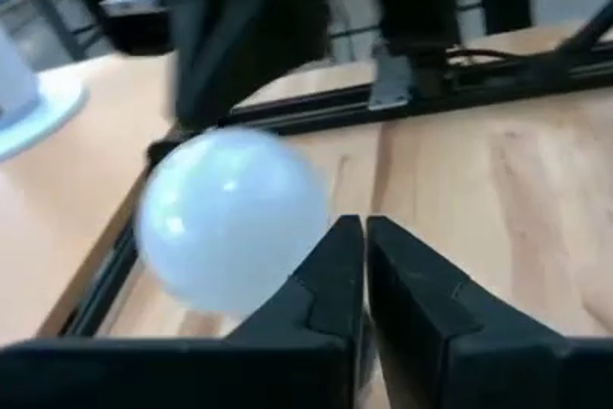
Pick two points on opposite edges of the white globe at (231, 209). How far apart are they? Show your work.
Real size ≈ 5.6 cm
Endpoints: (165, 287), (288, 145)
Size in pixels = √((288 - 165)² + (287 - 145)²) = 188 px
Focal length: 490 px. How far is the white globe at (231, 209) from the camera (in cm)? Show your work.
Distance = focal length × real size / size in pixels = 490 × 5.6 / 188 = 14.6 cm
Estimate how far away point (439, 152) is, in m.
0.578
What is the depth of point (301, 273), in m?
0.075
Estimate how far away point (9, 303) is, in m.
0.595
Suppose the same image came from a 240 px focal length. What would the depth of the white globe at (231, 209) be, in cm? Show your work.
Distance = focal length × real size / size in pixels = 240 × 5.6 / 188 = 7.1 cm
